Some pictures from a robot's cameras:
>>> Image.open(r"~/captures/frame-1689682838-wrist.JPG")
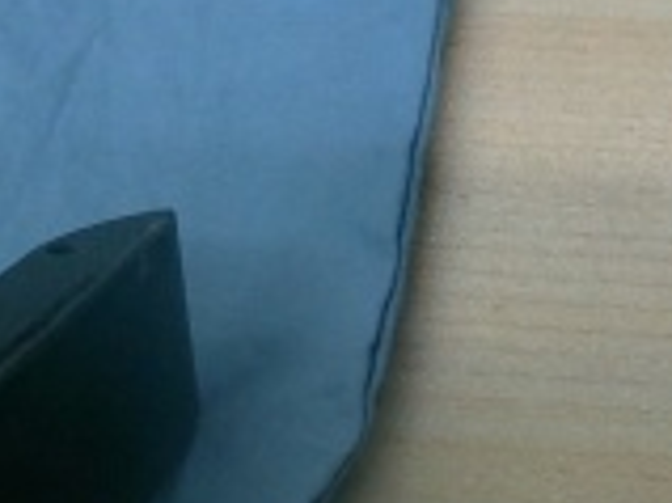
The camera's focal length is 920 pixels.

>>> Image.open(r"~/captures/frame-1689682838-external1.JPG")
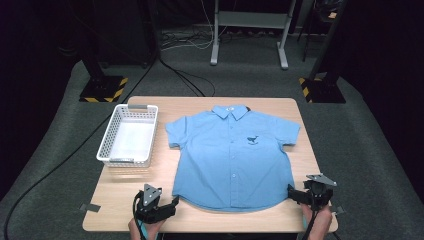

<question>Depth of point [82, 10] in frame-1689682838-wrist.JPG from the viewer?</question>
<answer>13.0 centimeters</answer>
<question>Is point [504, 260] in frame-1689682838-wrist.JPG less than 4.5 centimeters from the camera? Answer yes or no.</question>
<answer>no</answer>
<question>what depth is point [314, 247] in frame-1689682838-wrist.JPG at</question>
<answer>11.0 centimeters</answer>
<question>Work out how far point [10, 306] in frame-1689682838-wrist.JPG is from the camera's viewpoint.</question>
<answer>7.3 centimeters</answer>
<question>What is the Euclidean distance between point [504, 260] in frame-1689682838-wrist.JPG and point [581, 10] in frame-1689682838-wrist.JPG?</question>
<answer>3.7 centimeters</answer>
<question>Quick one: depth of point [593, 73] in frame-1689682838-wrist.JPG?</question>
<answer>11.3 centimeters</answer>
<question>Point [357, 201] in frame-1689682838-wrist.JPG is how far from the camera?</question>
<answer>11.1 centimeters</answer>
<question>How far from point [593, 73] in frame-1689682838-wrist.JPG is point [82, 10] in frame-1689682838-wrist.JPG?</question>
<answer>6.8 centimeters</answer>
